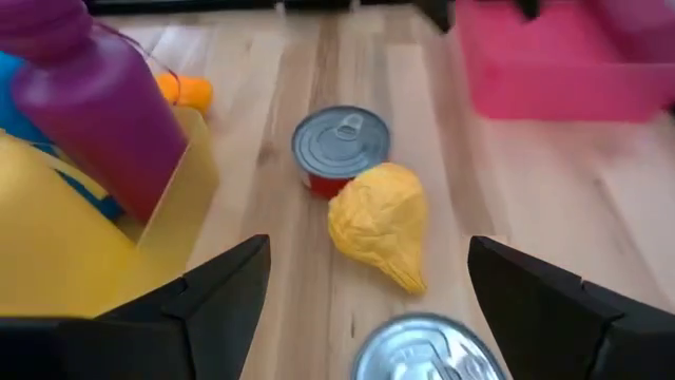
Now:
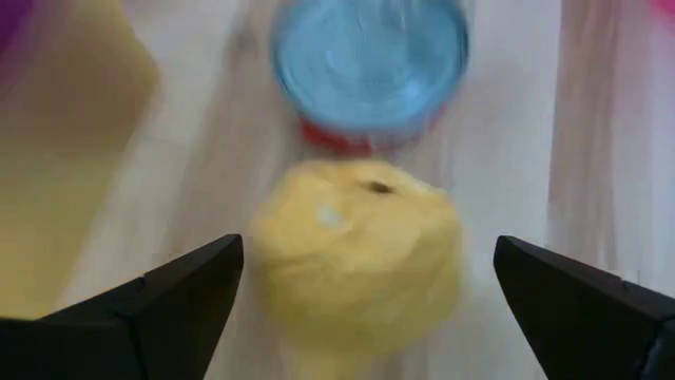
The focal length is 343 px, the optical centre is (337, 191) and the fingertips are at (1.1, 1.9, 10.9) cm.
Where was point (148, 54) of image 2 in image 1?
[215, 162]
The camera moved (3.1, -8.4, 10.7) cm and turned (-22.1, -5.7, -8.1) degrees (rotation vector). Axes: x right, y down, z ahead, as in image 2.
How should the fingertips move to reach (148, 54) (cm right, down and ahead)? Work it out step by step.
Match in image 1: (215, 162)
Lens distortion: small
Corrected for the turn = (215, 162) rotated by (22.1, 5.7, 8.1) degrees = (256, 3)
Disparity in x = 256 − 148 = 108 px
Pixels from centre = 256 − 337 = -81 px
Depth = (focal length × move right − pixels from centre × move ahead) ÷ disparity = (343 × 3.1 − (-81) × 10.7) ÷ 108 = (1063.3 − (-866.7)) ÷ 108 = 1930 ÷ 108 = 17.9 cm
Right of the camera = (x − centre x) × depth ÷ focal length = (148 − 337) × 17.9 ÷ 343 = -9.9 cm
Down from the camera = (y − centre y) × depth ÷ focal length = (54 − 191) × 17.9 ÷ 343 = -7.1 cm
Offset = (right, down, depth) − fingertips = (-9.9, -7.1, 17.9) − (1.1, 1.9, 10.9) = (-11.0, -9.0, 7.0) cm
Would the fingertips close on that exact spot? no
